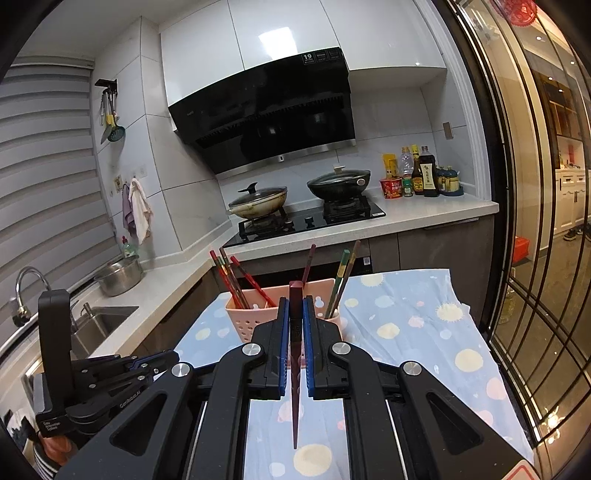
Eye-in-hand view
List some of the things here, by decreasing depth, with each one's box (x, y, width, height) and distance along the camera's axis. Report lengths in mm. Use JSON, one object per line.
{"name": "black gas stove", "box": [224, 195, 162, 52], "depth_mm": 1157}
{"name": "dark sauce bottle", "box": [411, 144, 12, 51], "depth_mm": 1089}
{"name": "stainless steel pot", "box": [228, 182, 59, 37], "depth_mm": 1069}
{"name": "black range hood", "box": [169, 48, 186, 131], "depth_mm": 988}
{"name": "black wok with lid", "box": [307, 165, 63, 36], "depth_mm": 979}
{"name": "dark sauce bottle", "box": [419, 146, 21, 51], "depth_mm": 974}
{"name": "white towel", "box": [129, 178, 24, 66], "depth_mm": 906}
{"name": "stainless steel pot", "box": [94, 255, 49, 41], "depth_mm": 783}
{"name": "pink plastic basket", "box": [225, 279, 116, 64], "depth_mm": 365}

